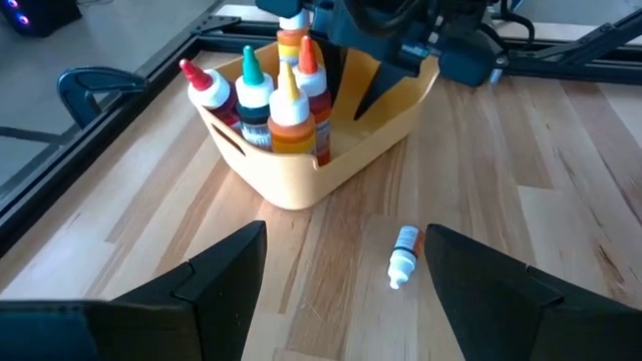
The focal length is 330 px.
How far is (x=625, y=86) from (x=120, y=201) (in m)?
0.589

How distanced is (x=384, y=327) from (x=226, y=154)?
7.55 inches

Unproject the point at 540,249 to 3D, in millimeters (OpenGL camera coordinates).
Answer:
(169, -52, -251)

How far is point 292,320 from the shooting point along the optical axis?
218 millimetres

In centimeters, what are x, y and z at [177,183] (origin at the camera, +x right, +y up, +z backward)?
(-13.8, 0.0, -30.6)

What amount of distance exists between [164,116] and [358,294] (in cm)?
30.2

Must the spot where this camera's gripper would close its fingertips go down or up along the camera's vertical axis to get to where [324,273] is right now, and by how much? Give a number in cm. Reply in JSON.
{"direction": "down", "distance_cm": 4.8}

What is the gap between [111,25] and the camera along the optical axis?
2743mm

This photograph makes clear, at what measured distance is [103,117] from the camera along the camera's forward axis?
348 mm

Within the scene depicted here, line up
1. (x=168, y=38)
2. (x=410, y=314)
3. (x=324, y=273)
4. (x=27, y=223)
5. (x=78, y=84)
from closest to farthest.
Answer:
(x=410, y=314) < (x=324, y=273) < (x=27, y=223) < (x=78, y=84) < (x=168, y=38)

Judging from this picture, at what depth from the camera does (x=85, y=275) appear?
0.797 feet

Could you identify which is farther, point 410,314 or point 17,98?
point 17,98

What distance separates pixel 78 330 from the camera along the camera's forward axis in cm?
3.4

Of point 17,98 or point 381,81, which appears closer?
point 381,81

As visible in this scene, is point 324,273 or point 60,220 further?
point 60,220

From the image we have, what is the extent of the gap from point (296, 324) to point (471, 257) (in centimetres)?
16.6

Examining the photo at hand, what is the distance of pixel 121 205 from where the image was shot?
0.949 ft

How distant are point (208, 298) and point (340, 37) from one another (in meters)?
0.181

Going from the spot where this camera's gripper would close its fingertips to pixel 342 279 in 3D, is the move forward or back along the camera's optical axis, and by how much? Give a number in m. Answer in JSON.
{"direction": "forward", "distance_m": 0.128}

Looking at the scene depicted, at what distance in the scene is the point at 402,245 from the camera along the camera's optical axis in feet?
0.775

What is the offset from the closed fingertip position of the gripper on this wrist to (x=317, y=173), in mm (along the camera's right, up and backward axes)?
(-14, 26, -136)

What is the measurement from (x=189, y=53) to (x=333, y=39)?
1.116 ft

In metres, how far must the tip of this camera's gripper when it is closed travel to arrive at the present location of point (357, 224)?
0.163

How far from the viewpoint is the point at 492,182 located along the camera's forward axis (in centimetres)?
30.0

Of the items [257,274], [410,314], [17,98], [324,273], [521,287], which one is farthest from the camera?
[17,98]

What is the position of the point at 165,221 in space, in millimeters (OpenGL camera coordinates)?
(-135, -32, -276)

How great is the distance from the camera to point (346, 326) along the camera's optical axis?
21.5 cm
